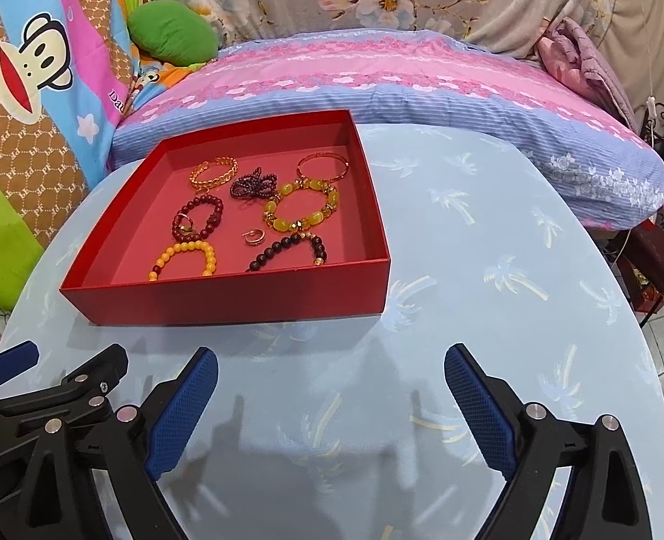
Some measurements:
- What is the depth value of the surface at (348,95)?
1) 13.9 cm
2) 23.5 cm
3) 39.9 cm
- 3
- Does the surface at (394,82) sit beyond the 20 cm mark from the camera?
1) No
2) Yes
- 2
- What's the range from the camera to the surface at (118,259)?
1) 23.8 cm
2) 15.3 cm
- 1
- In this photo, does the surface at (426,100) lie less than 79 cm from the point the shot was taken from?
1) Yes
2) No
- 1
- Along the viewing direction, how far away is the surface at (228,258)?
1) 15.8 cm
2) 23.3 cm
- 2
